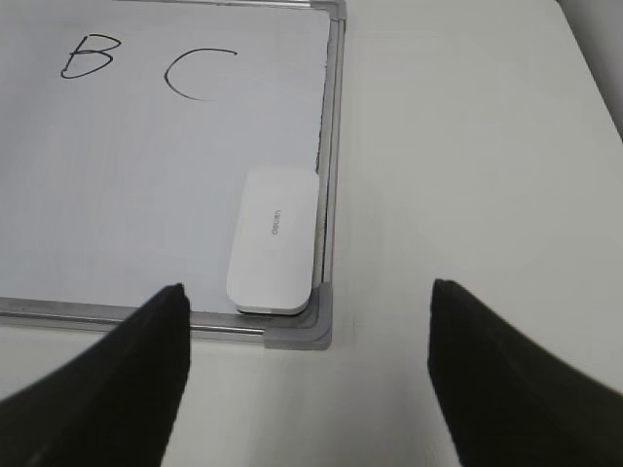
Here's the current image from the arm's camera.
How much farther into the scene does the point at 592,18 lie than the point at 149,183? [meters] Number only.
0.151
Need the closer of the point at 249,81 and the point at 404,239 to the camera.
point at 404,239
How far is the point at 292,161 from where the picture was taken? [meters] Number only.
0.448
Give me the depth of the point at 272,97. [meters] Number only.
0.503
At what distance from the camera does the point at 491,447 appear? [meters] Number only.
0.088
